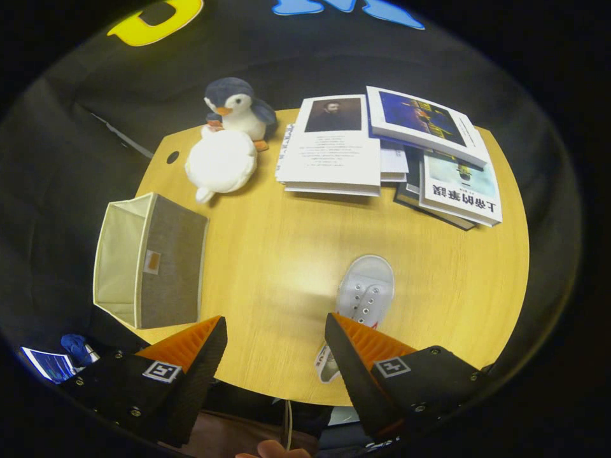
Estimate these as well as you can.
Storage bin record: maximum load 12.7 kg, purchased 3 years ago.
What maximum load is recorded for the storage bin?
12.7 kg
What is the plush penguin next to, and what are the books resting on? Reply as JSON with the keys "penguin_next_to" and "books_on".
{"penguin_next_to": "a white plush object", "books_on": "a wooden table"}
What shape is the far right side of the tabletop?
The right side of the tabletop looks curved and rounded.
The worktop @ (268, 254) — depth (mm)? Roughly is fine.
Approximately 387 millimeters
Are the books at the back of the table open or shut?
The books are shut.
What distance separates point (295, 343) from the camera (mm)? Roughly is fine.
Approximately 324 millimeters
